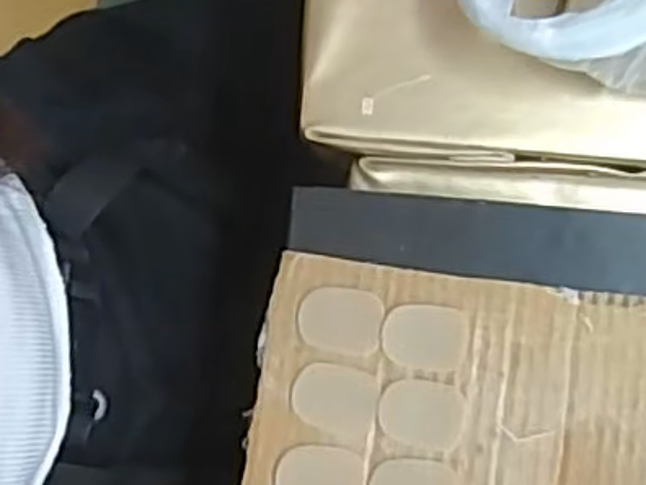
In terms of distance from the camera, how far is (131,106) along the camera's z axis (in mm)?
476

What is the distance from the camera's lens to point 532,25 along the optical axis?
373mm

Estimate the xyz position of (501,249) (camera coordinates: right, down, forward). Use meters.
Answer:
(0.075, 0.003, 0.396)

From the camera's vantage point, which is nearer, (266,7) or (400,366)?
(400,366)

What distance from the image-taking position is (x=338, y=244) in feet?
1.318

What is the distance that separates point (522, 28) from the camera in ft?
1.229

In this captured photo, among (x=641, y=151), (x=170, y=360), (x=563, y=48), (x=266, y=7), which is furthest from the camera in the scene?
(x=266, y=7)

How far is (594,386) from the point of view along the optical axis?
38.4cm

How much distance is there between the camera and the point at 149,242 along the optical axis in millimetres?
469

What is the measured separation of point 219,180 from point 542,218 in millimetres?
197

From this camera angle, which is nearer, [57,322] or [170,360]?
[57,322]

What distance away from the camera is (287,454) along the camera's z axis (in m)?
0.390

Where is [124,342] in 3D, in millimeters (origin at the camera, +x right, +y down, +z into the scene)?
(-88, 44, 443)

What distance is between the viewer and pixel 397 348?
391 millimetres

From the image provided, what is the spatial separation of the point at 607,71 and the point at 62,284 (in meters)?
0.244

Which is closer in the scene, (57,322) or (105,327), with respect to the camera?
(57,322)

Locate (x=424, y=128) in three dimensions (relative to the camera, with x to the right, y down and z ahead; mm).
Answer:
(46, -51, 420)

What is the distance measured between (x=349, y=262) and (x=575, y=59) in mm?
126

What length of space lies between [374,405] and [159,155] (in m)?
0.169

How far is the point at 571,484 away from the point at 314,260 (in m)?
0.136

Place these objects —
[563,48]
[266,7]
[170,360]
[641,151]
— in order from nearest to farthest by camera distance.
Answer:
[563,48] → [641,151] → [170,360] → [266,7]

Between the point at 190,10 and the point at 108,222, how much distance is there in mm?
228

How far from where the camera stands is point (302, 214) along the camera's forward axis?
406mm
